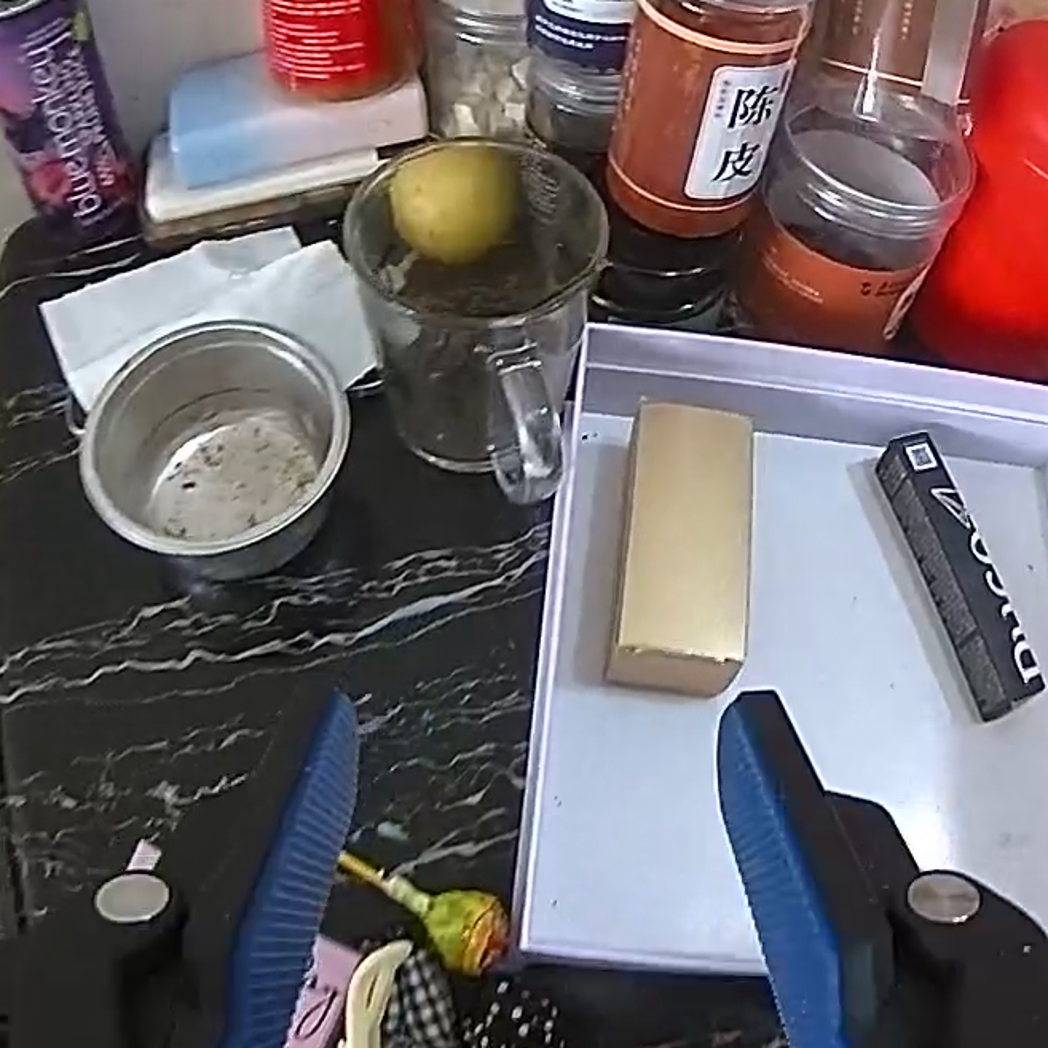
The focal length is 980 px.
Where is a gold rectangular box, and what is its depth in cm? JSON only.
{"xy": [681, 544], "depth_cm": 33.6}
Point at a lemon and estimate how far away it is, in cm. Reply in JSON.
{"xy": [455, 206], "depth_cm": 40.7}
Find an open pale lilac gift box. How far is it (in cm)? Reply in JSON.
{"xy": [1010, 820], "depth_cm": 32.1}
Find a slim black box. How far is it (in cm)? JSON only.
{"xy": [959, 575], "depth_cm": 34.7}
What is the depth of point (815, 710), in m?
0.344
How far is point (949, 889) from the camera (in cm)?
7.7
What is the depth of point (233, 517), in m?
0.377
